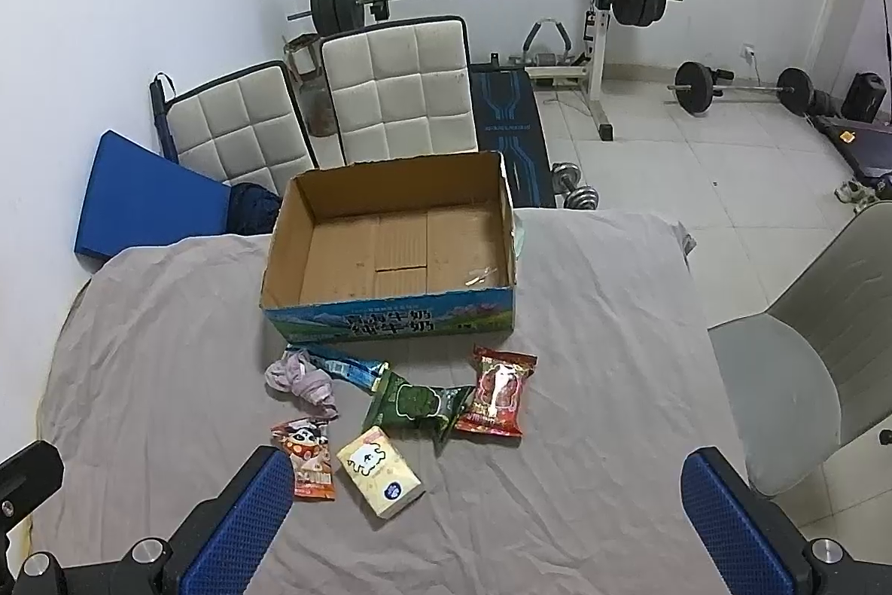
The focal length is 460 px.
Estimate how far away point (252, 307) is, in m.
0.669
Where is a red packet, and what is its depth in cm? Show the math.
Location: (500, 395)
Edges: (487, 434), (504, 352)
Apparent size = sqrt((504 - 487)^2 + (434 - 352)^2) = 84 px
Real size ≈ 11.0 cm
Depth = focal length * real size / apparent size = 460 * 11.0 / 84 = 60.2 cm
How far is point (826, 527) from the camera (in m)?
1.062
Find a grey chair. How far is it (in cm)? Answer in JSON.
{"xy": [845, 349], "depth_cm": 82.1}
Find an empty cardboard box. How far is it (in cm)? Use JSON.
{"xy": [391, 251], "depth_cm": 71.4}
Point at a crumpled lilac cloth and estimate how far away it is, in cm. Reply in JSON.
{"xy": [303, 382], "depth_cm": 55.8}
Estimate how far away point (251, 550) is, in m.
0.092
